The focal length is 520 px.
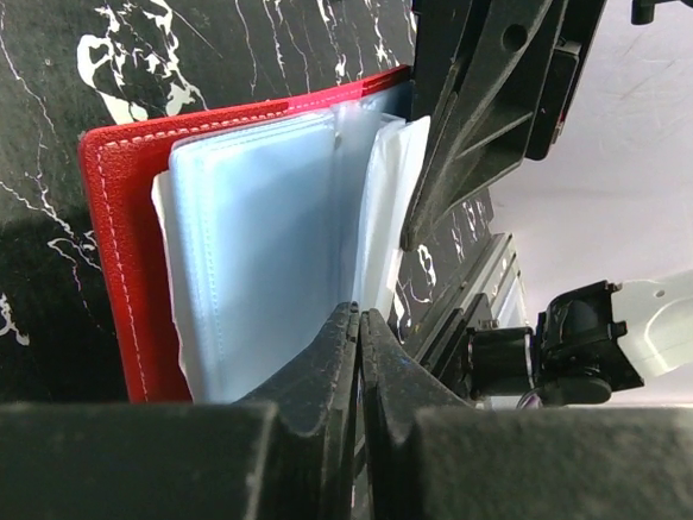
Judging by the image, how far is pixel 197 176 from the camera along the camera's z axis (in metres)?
0.118

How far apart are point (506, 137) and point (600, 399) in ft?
0.924

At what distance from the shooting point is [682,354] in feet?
1.235

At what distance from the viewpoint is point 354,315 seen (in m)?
0.137

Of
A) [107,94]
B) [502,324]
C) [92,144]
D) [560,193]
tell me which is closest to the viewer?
[92,144]

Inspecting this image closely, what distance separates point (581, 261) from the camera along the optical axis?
2.252 feet

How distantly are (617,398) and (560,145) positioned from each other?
0.367 metres

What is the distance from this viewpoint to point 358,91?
167mm

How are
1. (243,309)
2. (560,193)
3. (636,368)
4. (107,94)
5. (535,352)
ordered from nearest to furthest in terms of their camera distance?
(243,309)
(107,94)
(636,368)
(535,352)
(560,193)

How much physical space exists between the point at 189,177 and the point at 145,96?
11.1cm

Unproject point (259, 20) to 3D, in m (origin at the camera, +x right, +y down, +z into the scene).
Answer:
(-0.047, -0.131, 0.281)

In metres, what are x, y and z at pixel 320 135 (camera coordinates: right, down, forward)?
(-0.007, -0.036, 0.148)

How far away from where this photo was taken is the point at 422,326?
1.376 ft

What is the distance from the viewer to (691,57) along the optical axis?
21.69 inches

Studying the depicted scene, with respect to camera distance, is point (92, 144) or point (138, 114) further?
point (138, 114)

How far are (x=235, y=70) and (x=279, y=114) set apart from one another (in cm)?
13.4

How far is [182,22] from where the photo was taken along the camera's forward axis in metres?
0.230

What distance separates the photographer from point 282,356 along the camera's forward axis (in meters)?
0.155

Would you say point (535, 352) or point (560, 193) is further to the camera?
point (560, 193)

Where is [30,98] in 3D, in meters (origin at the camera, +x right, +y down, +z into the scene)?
(-0.101, -0.052, 0.166)

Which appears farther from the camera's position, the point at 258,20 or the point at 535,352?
the point at 535,352

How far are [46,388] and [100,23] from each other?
132mm

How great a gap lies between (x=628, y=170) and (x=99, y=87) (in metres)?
0.617
